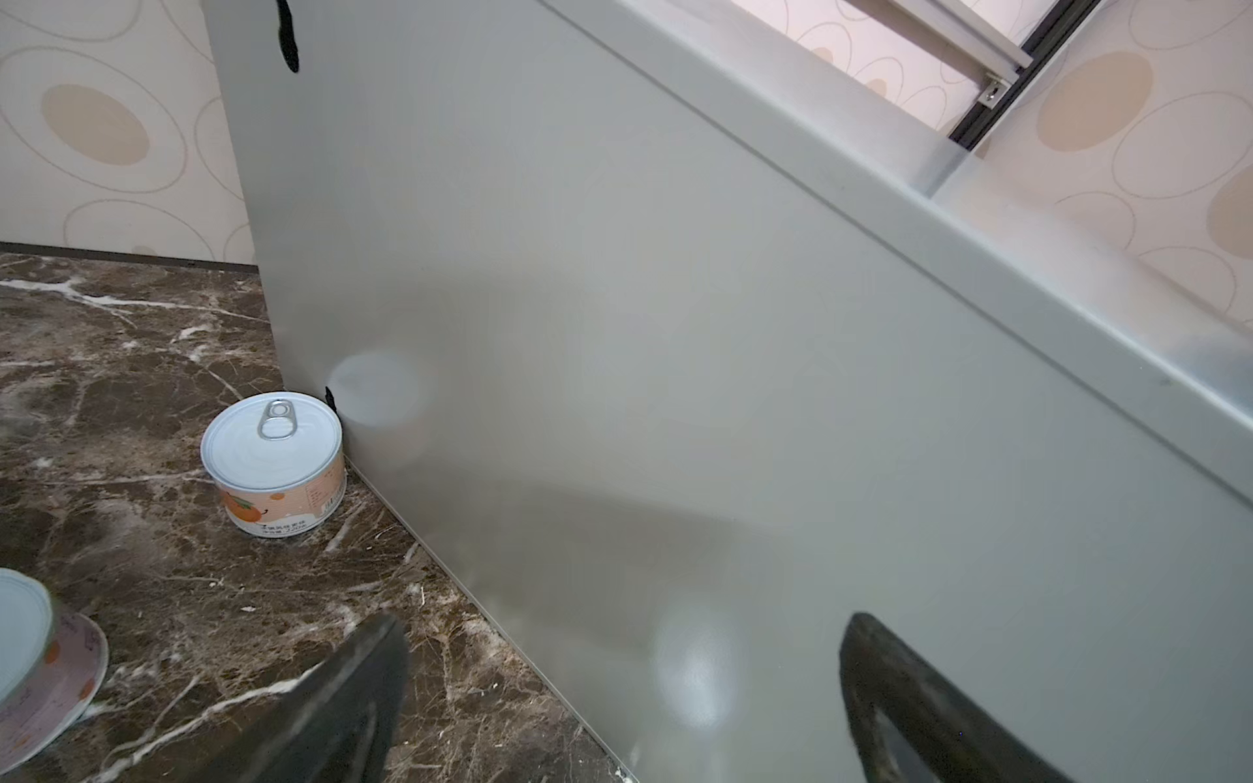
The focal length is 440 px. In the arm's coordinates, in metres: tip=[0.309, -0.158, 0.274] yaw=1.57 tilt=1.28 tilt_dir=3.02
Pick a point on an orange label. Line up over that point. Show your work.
Orange label: pixel (285, 506)
Spot straight below the gripper: below the picture
Gap right in the picture: about -0.148 m
Gap up in the picture: about 0.128 m
Picture right, in the arm's axes = (cos(yaw), sin(yaw)) = (cos(1.57), sin(1.57)) = (0.001, 1.000)
Picture up, in the arm's axes = (-sin(yaw), cos(yaw)) = (-1.000, 0.001)
Move = gap right * picture right + gap up * picture up = -0.148 * (0.001, 1.000) + 0.128 * (-1.000, 0.001) = (-0.128, -0.148) m
Goal = tip + move = (0.309, -0.158) + (-0.128, -0.148) = (0.181, -0.306) m
Distance to move = sqrt((-0.128)^2 + (-0.148)^2) = 0.196 m
Lined up before moving (within 0.02 m)? 0.196 >= 0.02, so no
